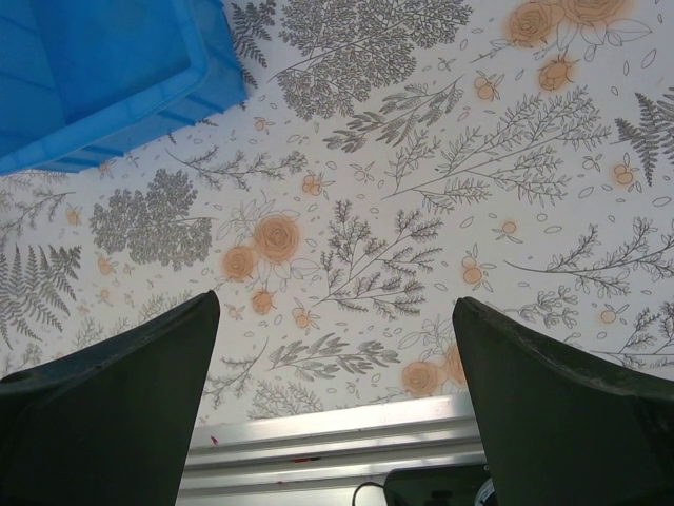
Operator: Work out how far the point at (494, 220) is from the camera's viewpoint.
Robot: 29.6 cm.
Operator: Where in the image do you see the bin, and how far from the camera (in centimetres)?
Robot: (105, 74), 36.6 cm
Operator: Give the depth of the point at (556, 233) relative to the camera.
Robot: 28.6 cm.
